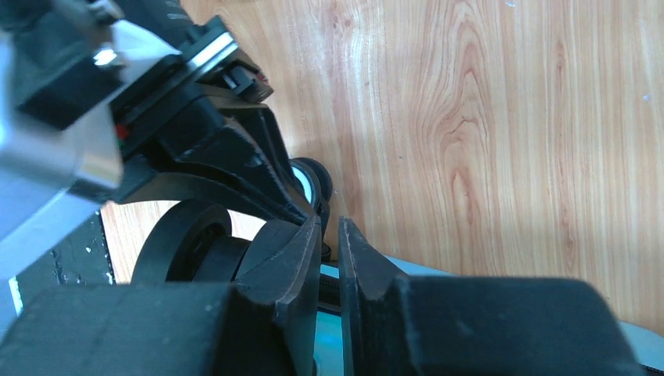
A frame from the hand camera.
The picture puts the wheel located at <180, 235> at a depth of 11.9 centimeters.
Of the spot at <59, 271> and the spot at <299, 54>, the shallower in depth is the spot at <299, 54>.
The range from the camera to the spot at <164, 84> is 11.2 centimeters.
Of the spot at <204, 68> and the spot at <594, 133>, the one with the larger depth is the spot at <594, 133>.
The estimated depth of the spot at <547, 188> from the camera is 27.7 centimeters.
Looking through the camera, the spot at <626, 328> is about 27.5 centimeters away.
